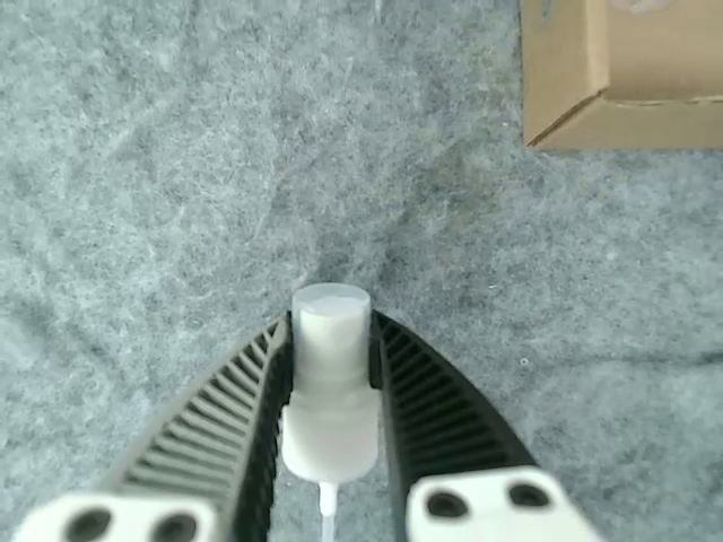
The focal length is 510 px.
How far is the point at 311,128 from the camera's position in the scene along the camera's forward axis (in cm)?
17.3

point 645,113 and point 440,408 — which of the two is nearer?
point 440,408

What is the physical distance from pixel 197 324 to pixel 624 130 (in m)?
0.146

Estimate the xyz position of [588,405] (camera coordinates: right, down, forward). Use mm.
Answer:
(75, 43, 168)

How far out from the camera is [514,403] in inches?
6.65

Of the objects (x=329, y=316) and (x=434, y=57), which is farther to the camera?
(x=434, y=57)

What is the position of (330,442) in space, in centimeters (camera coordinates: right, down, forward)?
(-0.8, 4.2, 12.9)

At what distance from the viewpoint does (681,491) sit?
0.547 ft

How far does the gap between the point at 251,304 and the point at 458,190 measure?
79 millimetres

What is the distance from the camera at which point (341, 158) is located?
17.2cm

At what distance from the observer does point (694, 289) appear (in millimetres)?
168

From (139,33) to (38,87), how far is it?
40 millimetres

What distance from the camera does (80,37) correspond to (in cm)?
17.8

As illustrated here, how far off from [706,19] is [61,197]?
22.8 centimetres

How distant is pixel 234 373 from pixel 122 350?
0.278ft

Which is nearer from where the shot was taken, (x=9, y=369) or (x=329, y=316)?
(x=329, y=316)

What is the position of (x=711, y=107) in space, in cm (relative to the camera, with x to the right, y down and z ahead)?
(9.0, -4.3, 13.1)

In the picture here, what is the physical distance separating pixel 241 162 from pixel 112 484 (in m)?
0.119

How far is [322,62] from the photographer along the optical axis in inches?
6.85

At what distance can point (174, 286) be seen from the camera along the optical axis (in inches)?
6.78

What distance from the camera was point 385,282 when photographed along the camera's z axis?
17.0cm
